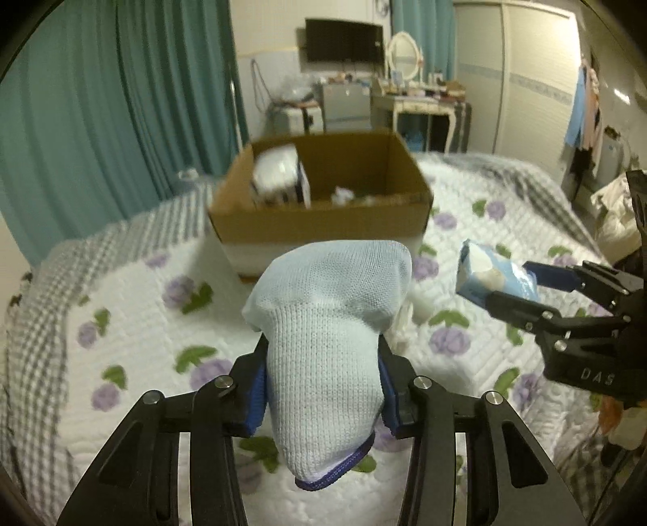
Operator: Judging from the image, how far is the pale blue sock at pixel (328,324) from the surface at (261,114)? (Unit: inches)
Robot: approx. 84.2 in
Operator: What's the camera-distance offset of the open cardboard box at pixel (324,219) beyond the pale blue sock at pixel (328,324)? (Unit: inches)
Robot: approx. 4.9 in
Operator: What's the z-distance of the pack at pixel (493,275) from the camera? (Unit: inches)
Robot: approx. 5.4 in
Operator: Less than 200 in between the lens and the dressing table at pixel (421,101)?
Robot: yes
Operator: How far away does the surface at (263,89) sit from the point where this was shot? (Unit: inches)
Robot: approx. 61.9 in
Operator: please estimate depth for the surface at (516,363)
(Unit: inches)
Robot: approx. 8.0 in
